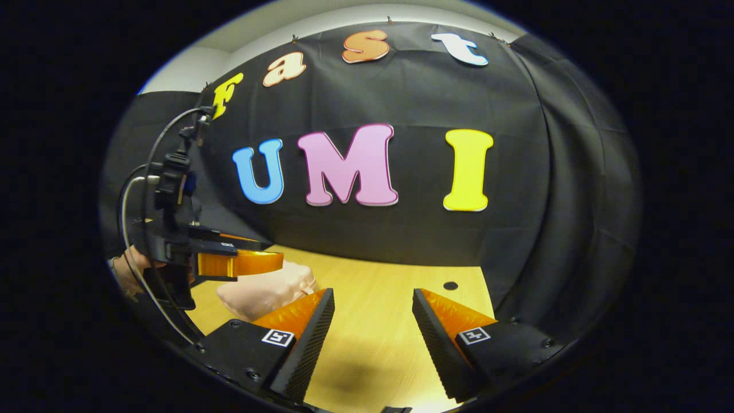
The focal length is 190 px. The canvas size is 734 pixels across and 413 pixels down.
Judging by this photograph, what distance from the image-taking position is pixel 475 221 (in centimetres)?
56.7

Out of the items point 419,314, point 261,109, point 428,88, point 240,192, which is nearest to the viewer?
point 419,314

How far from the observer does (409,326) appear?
1.415 feet

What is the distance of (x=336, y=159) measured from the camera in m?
0.60

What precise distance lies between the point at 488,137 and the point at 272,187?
864 millimetres

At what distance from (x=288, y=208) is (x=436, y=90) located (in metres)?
0.79

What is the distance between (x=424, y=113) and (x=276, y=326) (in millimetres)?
630

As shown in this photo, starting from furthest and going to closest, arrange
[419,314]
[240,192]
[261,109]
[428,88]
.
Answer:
[240,192]
[261,109]
[428,88]
[419,314]

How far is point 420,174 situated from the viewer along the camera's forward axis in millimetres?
559

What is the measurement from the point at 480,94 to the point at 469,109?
0.09 meters

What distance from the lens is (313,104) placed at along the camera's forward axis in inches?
21.38

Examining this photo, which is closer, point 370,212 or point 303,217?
point 370,212

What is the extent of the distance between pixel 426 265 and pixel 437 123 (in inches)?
24.68

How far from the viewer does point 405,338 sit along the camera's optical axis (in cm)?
38.6

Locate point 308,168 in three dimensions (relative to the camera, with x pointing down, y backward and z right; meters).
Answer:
(-0.187, -0.647, -0.228)

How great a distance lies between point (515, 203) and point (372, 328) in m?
0.67

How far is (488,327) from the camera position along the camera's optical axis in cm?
6.1

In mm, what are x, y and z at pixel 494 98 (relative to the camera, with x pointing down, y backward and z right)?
(-433, -382, 426)

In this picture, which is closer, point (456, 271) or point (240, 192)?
point (456, 271)

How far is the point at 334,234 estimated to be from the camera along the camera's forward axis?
30.60 inches

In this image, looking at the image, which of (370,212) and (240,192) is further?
(240,192)

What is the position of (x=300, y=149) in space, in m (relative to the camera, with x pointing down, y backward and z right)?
(-0.270, -0.623, -0.260)

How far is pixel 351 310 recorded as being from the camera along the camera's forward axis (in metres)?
0.52
